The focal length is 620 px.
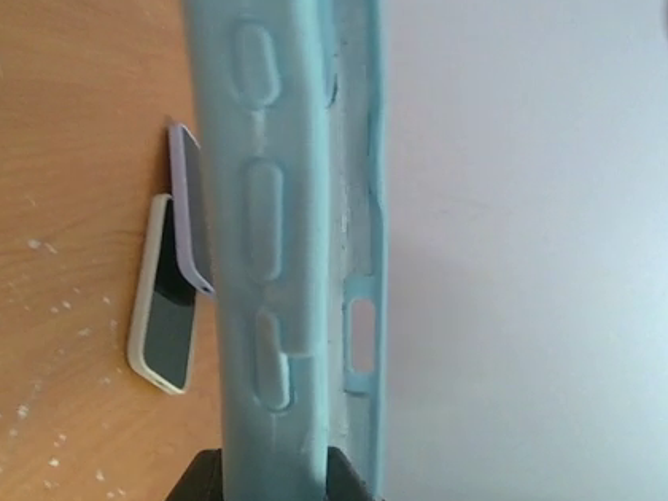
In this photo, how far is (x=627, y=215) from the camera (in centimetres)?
79.2

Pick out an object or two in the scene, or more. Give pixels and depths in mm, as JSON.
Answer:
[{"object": "phone case", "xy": [288, 193], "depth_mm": 60}]

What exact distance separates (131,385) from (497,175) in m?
0.552

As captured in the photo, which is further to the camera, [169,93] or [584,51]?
[584,51]

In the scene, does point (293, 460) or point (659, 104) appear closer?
point (293, 460)

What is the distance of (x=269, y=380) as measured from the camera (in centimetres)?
6.9

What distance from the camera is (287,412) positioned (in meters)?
0.070

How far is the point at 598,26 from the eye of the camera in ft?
2.499

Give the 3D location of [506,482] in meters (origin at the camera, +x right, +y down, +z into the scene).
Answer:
(0.234, 0.318, 0.877)

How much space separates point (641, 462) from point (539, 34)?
1.812 feet

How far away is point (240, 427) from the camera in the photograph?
2.81 inches

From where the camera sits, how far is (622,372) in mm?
824

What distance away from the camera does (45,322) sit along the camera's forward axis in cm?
33.8

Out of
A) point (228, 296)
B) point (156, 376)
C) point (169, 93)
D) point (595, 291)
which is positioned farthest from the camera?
point (595, 291)

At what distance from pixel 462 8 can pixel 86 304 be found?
605 millimetres

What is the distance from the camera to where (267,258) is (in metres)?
0.063

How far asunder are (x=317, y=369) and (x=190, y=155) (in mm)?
488

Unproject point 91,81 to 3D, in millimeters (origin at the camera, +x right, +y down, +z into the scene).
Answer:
(-169, -118, 417)
